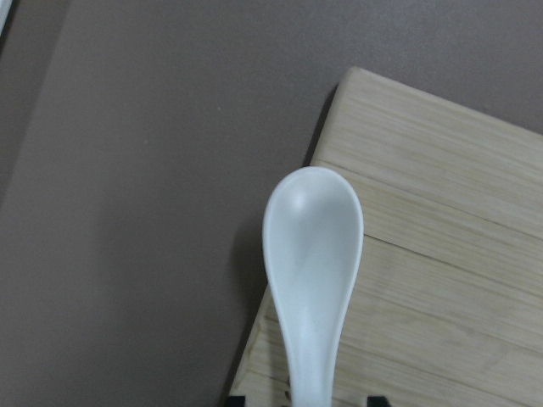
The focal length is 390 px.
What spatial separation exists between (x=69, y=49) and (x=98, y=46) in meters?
0.01

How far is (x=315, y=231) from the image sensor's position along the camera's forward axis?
0.15m

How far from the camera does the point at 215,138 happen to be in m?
0.17

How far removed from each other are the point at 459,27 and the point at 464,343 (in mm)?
138

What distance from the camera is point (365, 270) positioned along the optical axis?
0.519ft

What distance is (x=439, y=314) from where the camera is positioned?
16.0 cm

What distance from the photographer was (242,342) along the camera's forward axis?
175mm

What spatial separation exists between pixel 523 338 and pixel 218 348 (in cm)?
12.9

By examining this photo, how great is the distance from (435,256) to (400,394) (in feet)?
0.19

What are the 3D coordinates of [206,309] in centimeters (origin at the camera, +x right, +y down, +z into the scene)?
(-2.9, 4.8, 17.4)

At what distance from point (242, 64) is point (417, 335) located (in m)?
0.14

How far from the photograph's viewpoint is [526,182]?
16.0cm

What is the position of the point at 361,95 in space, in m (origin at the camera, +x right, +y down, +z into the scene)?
(0.035, -0.043, 0.158)

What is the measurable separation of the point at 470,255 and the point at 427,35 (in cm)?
9.8

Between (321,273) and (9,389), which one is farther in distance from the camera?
(9,389)

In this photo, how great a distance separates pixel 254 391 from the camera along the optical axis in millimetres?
158

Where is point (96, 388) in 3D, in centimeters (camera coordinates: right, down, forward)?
(-7.8, 8.3, 17.3)

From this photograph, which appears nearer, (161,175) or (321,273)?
(321,273)

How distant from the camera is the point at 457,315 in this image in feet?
0.53

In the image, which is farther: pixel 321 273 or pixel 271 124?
pixel 271 124

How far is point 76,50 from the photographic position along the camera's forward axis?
0.17 metres
